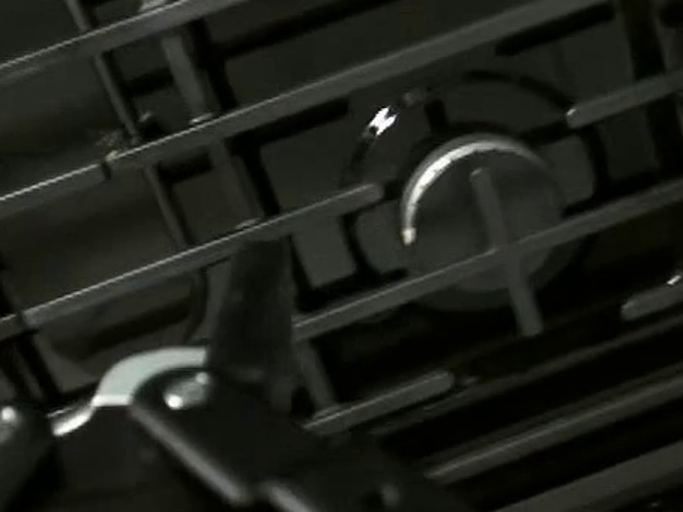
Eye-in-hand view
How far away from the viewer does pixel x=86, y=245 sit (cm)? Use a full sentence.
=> Measured from the camera, pixel x=86, y=245 is 49.7 centimeters away.
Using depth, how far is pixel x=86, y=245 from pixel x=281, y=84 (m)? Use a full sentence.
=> From pixel x=86, y=245 to pixel x=281, y=84 it is 0.113 meters.
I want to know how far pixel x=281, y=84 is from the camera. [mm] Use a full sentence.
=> Along the camera's viewing axis, pixel x=281, y=84 is 481 millimeters out.
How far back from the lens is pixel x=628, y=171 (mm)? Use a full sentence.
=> The distance from the camera to pixel x=628, y=171 is 514 millimeters.
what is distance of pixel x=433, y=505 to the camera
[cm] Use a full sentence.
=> Looking through the camera, pixel x=433, y=505 is about 9.4 centimeters away.
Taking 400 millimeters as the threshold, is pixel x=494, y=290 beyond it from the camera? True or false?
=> true
